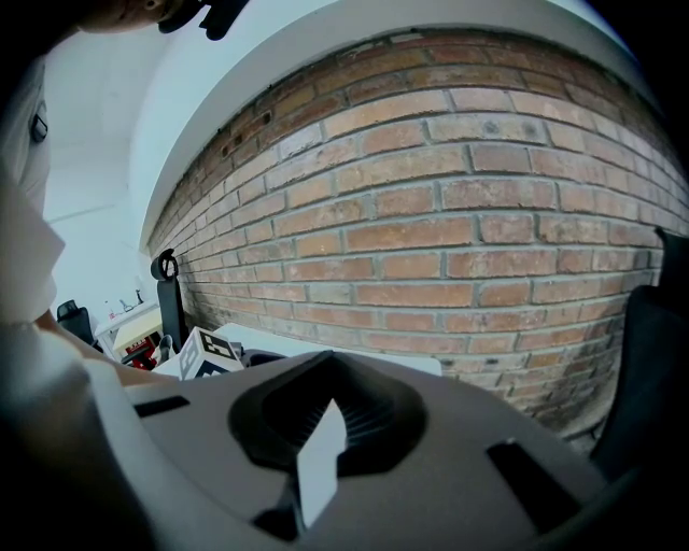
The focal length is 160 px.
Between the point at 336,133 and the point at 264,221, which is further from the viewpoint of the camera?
the point at 264,221

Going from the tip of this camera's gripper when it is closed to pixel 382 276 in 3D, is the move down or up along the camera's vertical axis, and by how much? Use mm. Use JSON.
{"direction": "up", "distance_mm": 50}

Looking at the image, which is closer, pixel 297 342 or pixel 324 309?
pixel 324 309

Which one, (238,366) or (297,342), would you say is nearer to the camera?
(238,366)

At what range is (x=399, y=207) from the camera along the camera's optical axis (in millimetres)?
257

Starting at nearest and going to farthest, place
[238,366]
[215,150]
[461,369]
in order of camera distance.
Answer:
[238,366]
[461,369]
[215,150]

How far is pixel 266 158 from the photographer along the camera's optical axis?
323mm

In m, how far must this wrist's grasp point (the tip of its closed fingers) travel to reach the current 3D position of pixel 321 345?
0.354

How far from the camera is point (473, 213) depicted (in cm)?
21.2

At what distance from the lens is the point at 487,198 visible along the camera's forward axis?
0.639 ft

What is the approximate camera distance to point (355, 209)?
11.32 inches

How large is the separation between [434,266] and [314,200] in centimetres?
26.1

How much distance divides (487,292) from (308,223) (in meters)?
0.374

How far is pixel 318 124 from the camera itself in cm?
25.6

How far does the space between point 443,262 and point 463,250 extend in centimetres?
4.0

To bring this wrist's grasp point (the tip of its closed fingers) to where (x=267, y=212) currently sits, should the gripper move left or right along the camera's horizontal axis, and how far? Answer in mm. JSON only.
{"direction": "left", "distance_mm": 177}

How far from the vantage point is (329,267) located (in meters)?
0.347

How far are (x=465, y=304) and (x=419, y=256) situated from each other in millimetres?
128

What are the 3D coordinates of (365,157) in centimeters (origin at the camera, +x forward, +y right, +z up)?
(25.0, 4.1, 20.6)

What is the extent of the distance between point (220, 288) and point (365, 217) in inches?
25.47

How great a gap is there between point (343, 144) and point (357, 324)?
1.225 ft

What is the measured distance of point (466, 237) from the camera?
227 mm

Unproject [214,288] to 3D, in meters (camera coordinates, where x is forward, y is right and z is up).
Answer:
(0.609, -0.559, -0.064)

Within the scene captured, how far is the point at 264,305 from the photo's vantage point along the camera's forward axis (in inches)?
19.04

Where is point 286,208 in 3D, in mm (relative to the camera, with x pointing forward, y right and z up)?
(345, -125, 150)

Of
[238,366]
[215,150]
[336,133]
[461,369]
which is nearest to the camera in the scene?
[238,366]

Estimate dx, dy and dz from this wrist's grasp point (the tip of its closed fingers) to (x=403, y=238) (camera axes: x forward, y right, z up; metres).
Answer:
(0.165, 0.113, 0.116)
